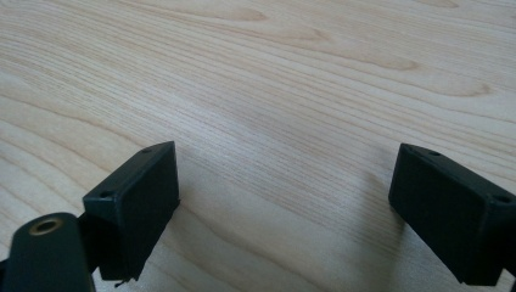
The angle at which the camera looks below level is 63 degrees.
